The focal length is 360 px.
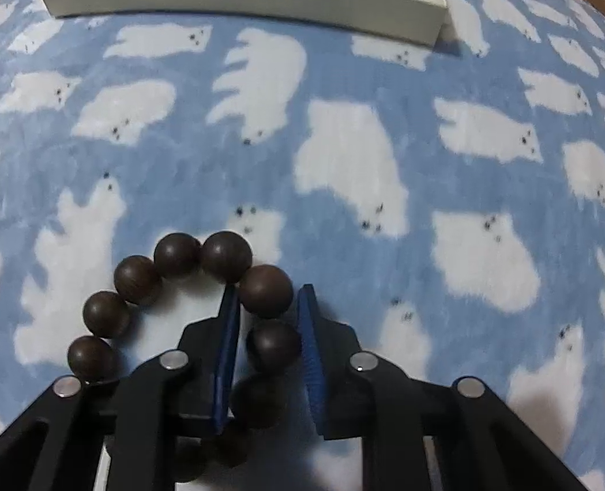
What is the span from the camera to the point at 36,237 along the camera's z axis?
0.14m

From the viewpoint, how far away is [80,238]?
142mm

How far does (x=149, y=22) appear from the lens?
0.20 meters

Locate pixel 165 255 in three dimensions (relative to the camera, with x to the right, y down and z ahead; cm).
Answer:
(-5.0, 0.4, 12.3)

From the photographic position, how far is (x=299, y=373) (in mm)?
128

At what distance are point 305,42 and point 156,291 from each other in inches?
6.79

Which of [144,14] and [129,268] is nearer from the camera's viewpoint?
[129,268]

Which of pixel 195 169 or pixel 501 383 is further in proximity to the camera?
pixel 195 169

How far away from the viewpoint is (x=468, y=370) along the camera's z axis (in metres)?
0.13

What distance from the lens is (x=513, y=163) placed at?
0.17 metres

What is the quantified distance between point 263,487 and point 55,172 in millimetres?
181

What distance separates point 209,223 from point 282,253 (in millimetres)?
34

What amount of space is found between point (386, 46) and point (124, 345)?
8.93 inches

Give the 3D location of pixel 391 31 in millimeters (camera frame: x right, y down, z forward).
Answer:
(63, -139, 200)

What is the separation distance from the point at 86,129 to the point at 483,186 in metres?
0.22

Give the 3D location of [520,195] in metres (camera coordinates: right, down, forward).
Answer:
(0.119, -0.023, 0.165)

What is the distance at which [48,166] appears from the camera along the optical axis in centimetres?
15.4

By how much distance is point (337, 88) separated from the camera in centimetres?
18.3

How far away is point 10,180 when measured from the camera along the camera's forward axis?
0.490 feet

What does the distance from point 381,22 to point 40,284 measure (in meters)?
0.25

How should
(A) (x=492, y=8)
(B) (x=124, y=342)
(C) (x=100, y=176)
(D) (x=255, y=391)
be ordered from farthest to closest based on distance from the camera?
1. (A) (x=492, y=8)
2. (C) (x=100, y=176)
3. (B) (x=124, y=342)
4. (D) (x=255, y=391)

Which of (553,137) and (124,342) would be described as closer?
(124,342)

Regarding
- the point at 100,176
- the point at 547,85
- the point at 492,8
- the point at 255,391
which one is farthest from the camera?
the point at 492,8
